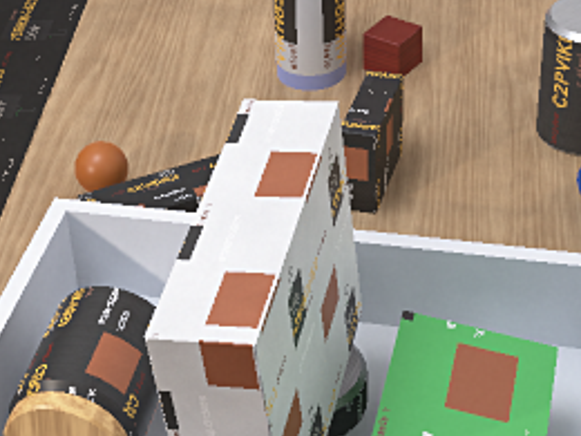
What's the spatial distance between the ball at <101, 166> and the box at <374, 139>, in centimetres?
21
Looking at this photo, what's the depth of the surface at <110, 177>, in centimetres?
121
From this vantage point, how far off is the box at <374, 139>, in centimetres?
116
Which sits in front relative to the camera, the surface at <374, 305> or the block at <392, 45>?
surface at <374, 305>
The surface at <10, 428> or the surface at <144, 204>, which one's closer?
surface at <10, 428>
